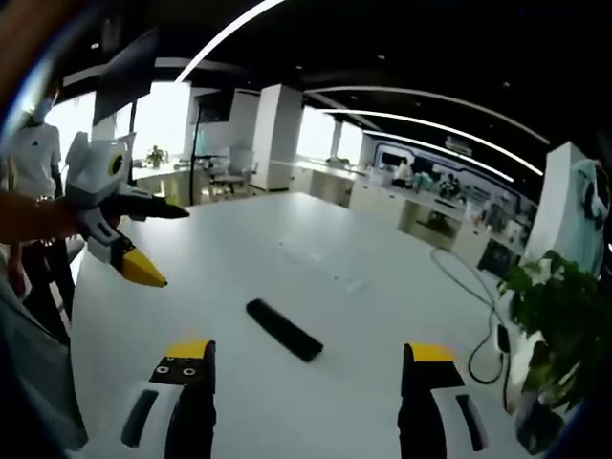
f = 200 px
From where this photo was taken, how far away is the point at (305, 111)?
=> The point at (305, 111) sits about 403.7 cm away.
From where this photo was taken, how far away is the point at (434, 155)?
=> The point at (434, 155) sits about 426.8 cm away.
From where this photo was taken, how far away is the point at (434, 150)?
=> The point at (434, 150) sits about 426.3 cm away.
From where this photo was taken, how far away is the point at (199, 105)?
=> The point at (199, 105) sits about 135.7 cm away.
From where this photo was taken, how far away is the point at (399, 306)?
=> The point at (399, 306) sits about 40.9 cm away.
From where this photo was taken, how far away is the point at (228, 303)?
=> The point at (228, 303) sits about 34.6 cm away.
